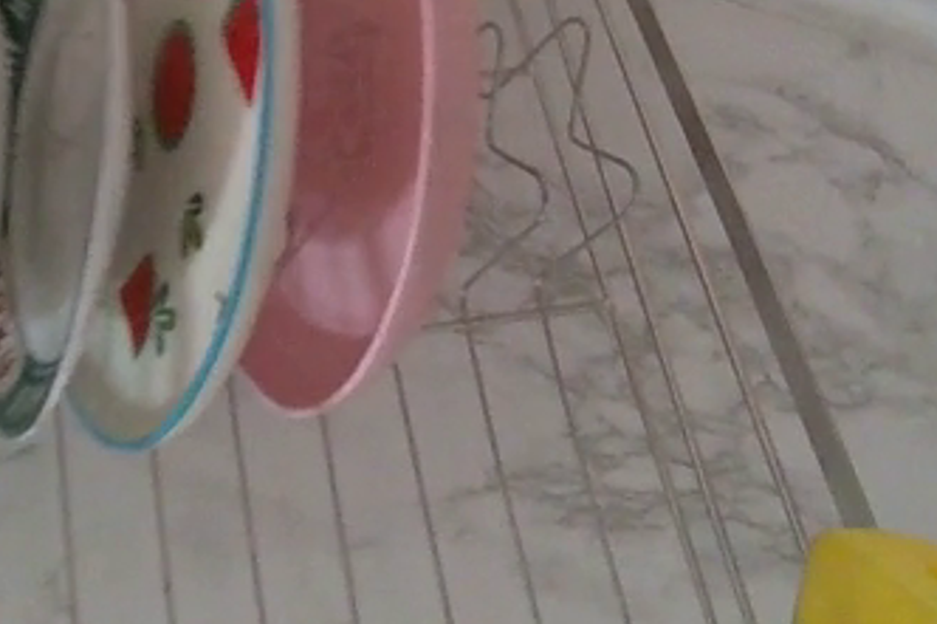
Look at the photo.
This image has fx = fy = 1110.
Laterally, the tines at x=546, y=131 lies away from the gripper tips by ten centimetres to the right.
Depth-wise, along the approach, the tines at x=546, y=131 lies in front of the fingers by thirty-eight centimetres.
